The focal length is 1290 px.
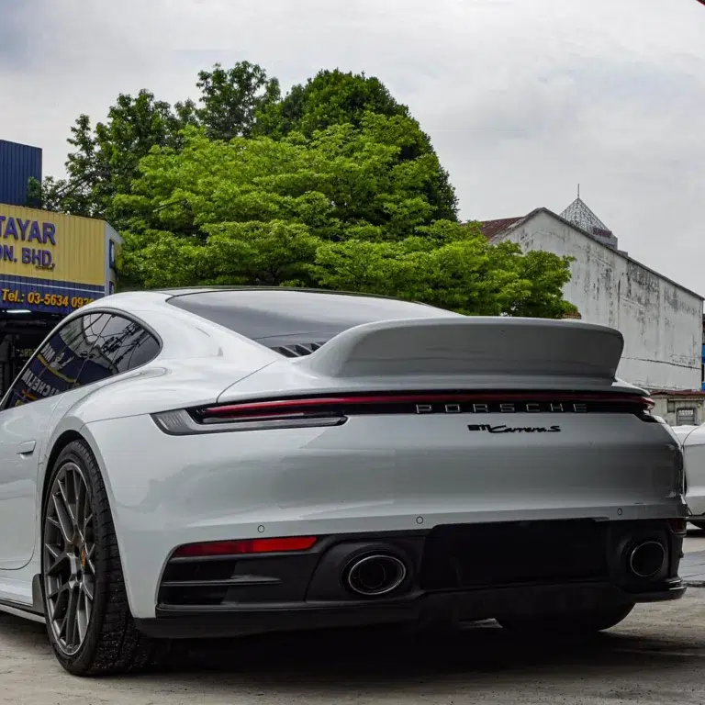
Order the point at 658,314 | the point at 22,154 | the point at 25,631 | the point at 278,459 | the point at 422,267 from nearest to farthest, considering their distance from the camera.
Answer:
1. the point at 278,459
2. the point at 25,631
3. the point at 422,267
4. the point at 22,154
5. the point at 658,314

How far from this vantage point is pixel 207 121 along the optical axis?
59562mm

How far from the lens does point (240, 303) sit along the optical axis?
495 centimetres

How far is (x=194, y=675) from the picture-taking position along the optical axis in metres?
4.30

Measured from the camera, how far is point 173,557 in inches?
154

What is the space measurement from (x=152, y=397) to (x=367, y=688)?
1152mm

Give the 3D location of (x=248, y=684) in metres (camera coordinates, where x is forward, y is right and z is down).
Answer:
(4.15, -0.34, 1.07)

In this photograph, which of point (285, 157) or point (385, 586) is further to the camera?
point (285, 157)

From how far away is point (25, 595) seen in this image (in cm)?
499

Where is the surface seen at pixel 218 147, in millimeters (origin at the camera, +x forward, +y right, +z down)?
(43375, -4493, -6902)

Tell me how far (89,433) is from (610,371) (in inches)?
70.3

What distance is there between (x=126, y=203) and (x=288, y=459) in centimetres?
4152

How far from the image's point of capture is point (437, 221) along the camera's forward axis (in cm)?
3994

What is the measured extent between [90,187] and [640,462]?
5558 cm

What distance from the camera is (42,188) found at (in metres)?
54.7

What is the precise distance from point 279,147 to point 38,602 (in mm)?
37675

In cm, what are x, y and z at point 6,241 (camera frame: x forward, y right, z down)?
(3769, -1010, -323)

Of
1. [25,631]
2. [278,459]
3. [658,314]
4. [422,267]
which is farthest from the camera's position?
[658,314]

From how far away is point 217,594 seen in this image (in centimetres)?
391

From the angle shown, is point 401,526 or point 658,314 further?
point 658,314

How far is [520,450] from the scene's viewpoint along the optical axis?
13.1 feet

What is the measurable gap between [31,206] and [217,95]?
14.1 m

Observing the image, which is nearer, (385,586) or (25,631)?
(385,586)
